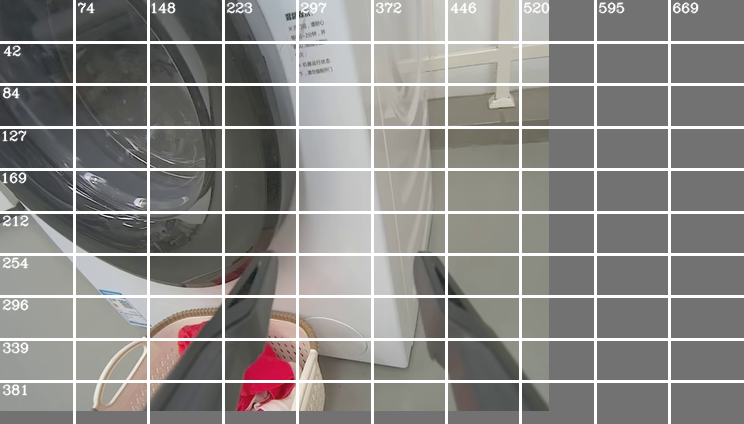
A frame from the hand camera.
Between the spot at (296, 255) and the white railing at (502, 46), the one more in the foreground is the spot at (296, 255).
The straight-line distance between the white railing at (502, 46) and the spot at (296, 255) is 90.4 centimetres.
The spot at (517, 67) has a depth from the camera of 93.6 centimetres.
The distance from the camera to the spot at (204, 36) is 25.8 centimetres.
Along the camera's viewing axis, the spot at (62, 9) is 36.0 centimetres out.
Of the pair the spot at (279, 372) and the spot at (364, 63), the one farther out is the spot at (279, 372).
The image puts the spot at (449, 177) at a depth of 84.3 centimetres.
